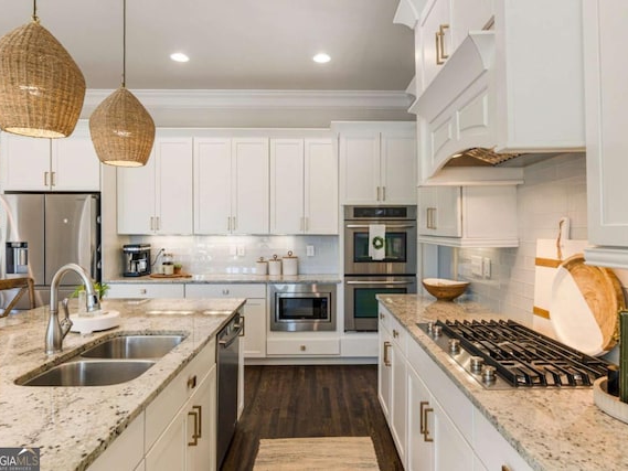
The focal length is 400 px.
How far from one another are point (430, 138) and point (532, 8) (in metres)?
0.88

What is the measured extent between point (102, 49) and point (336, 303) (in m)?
3.14

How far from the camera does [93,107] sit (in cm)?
459

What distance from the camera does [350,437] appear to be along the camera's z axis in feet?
8.75

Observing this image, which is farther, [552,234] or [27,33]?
[552,234]

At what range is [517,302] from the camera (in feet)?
7.44

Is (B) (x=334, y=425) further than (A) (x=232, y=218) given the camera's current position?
No

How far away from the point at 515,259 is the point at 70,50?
154 inches

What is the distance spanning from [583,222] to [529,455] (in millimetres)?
1198

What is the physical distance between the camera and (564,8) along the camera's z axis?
3.68 feet

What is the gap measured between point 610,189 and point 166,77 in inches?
164

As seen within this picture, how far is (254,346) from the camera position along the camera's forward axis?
160 inches

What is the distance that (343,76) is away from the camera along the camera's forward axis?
406 centimetres

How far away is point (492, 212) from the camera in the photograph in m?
2.32

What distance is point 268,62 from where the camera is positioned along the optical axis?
372cm

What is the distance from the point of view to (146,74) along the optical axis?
4.06 meters

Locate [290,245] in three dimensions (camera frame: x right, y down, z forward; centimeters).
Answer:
(-26, 11, 464)

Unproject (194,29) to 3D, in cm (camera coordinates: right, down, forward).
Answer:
(-93, -161, 315)

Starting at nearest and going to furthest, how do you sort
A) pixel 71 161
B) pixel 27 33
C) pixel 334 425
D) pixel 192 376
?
1. pixel 27 33
2. pixel 192 376
3. pixel 334 425
4. pixel 71 161

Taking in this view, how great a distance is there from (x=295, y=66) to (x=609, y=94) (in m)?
3.25

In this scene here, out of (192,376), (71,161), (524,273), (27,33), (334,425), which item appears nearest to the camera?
(27,33)

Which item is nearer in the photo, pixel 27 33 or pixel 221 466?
pixel 27 33

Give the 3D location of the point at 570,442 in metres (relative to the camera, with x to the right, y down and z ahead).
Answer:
(0.59, 0.48, 0.91)
